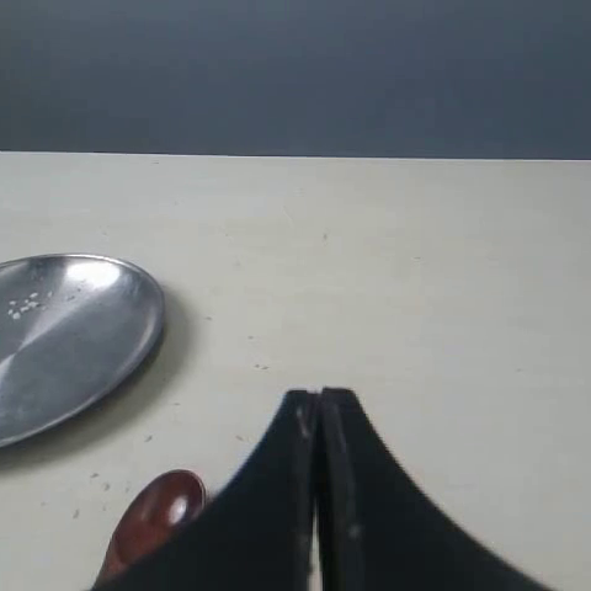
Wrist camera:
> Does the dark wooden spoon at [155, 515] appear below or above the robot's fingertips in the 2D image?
Below
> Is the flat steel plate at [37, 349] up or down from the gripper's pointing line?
Down
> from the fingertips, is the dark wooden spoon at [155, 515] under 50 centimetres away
Yes
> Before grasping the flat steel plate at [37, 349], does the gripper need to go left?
Yes
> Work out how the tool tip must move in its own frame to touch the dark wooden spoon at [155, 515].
7.7 centimetres to the left; 13.7 centimetres down; 12.9 centimetres forward
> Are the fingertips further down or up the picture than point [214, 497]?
Up
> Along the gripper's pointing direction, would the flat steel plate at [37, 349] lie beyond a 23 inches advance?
No
